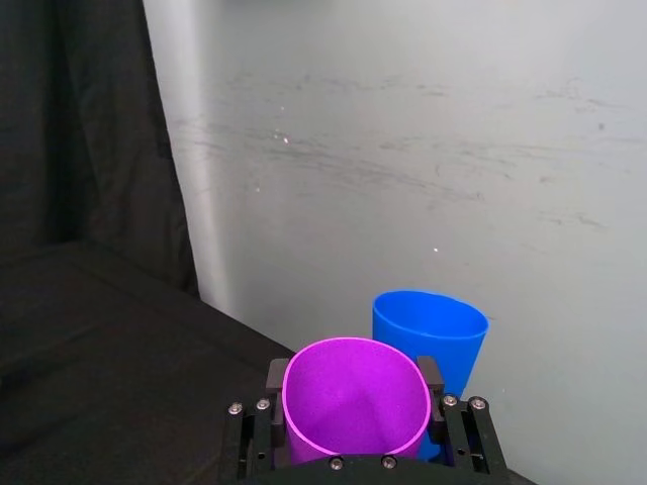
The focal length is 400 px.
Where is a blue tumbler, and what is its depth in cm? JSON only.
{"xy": [428, 317], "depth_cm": 26.3}
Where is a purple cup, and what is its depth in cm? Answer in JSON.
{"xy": [356, 396], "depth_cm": 17.0}
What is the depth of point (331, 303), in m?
0.832
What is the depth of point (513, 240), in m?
0.564
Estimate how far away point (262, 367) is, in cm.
44.0
